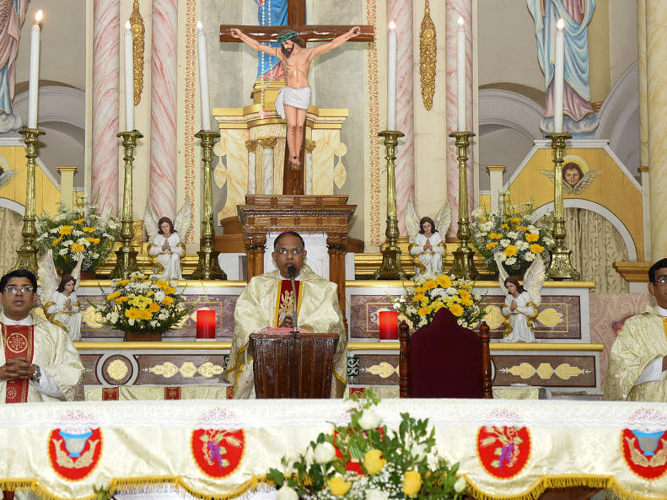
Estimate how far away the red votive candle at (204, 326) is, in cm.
821.1
